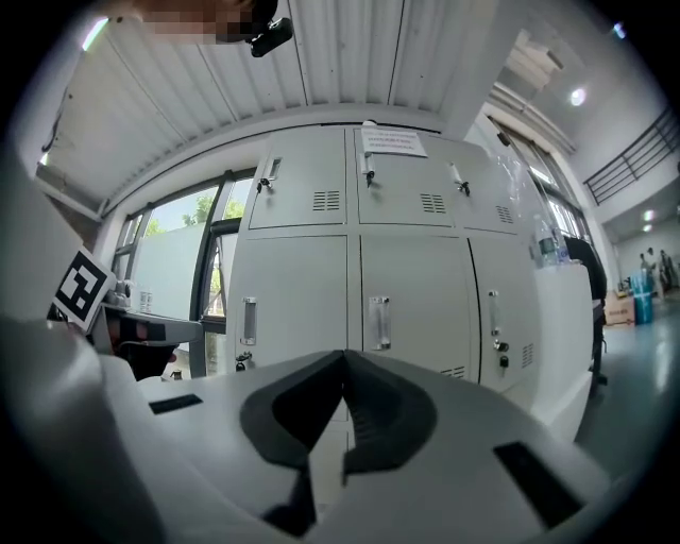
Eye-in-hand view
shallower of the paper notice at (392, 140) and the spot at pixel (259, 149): the paper notice at (392, 140)
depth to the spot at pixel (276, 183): 41.3 cm
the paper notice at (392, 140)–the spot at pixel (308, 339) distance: 64.8 cm
